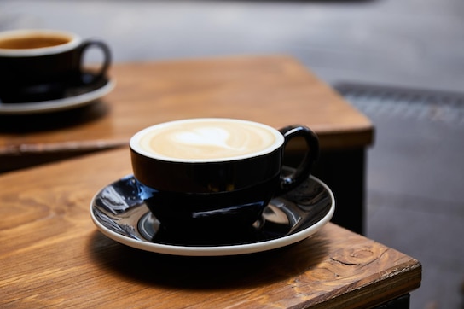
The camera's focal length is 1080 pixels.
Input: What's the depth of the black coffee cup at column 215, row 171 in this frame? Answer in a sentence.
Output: In camera coordinates, the black coffee cup at column 215, row 171 has a depth of 64.0 cm.
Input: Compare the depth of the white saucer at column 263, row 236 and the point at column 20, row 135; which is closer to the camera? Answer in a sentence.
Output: Of the white saucer at column 263, row 236 and the point at column 20, row 135, the lower depth value goes to the white saucer at column 263, row 236.
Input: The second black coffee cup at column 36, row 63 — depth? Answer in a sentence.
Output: The picture puts the second black coffee cup at column 36, row 63 at a depth of 102.8 cm.
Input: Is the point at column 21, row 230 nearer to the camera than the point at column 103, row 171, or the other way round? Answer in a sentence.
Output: Looking at the point at column 103, row 171 and the point at column 21, row 230, the camera sits closer to the point at column 21, row 230.
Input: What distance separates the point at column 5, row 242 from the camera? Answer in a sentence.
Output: Along the camera's viewing axis, the point at column 5, row 242 is 71.1 cm out.
